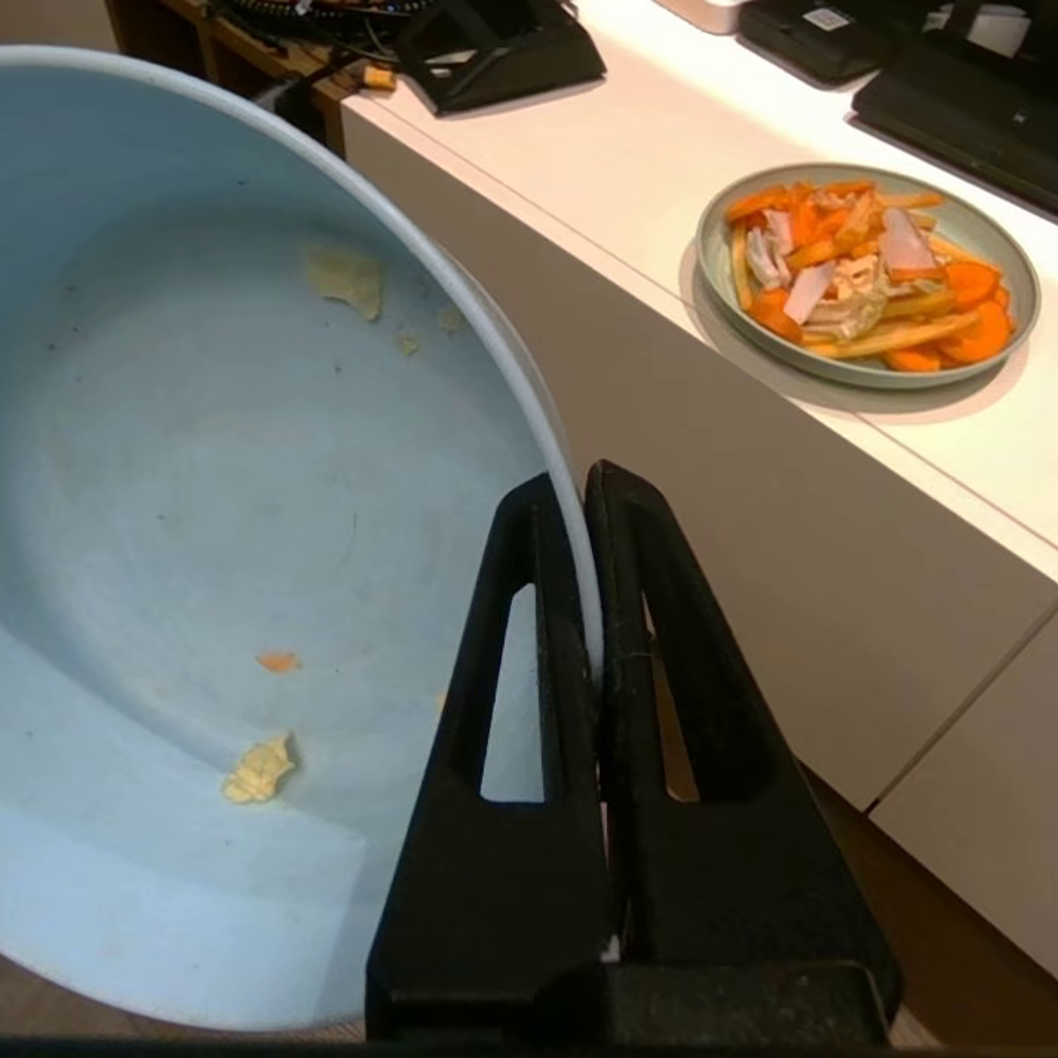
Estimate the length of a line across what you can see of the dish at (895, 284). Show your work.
True span ~ 19.7 cm
Endpoints: (699, 230), (1032, 323)
Span in the image = sqrt((1032 - 699)**2 + (323 - 230)**2) = 346 px
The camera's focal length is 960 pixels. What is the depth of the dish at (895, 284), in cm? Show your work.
Depth = focal length * true span / span in the image = 960 * 19.7 / 346 = 54.7 cm
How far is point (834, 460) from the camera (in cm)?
53.0
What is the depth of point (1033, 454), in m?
0.509
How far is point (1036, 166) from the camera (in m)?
0.636
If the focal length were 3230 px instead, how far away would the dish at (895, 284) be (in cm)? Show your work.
Depth = focal length * true span / span in the image = 3230 * 19.7 / 346 = 183.9 cm
